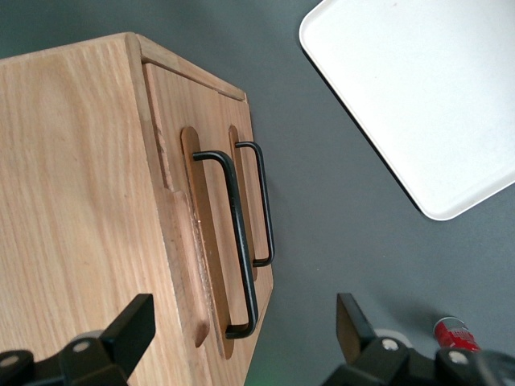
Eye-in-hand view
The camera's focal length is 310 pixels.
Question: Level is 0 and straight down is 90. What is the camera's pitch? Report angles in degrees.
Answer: 73 degrees.

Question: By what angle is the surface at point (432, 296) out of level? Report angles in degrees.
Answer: 0 degrees.

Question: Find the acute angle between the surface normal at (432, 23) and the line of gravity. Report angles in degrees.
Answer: 0 degrees.

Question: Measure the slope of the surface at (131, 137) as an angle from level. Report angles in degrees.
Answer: 3 degrees.

